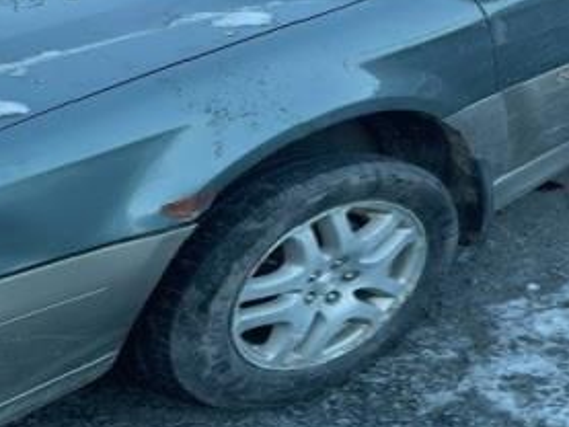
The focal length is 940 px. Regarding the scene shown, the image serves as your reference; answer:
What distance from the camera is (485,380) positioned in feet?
7.77

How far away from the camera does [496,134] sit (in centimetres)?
246

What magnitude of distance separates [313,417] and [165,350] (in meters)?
0.45

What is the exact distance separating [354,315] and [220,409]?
0.38 meters

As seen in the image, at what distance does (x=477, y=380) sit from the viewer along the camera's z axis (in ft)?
7.79

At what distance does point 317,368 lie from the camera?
231cm

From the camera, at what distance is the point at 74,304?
73.5 inches

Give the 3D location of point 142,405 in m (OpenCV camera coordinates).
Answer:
(-0.33, 0.46, 2.41)

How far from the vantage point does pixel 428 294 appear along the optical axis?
8.18ft

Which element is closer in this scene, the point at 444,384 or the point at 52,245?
the point at 52,245

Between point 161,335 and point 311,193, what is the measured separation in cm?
43

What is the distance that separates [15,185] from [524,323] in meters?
1.46

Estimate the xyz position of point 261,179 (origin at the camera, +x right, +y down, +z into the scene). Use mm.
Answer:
(-47, -75, 2083)

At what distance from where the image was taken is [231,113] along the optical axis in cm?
194

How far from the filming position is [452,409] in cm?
229

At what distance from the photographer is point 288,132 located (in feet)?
6.59

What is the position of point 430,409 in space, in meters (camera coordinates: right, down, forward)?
(0.35, 0.47, 2.30)

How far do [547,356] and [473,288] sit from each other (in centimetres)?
39

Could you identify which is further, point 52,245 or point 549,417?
point 549,417

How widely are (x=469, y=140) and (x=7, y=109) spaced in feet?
3.77
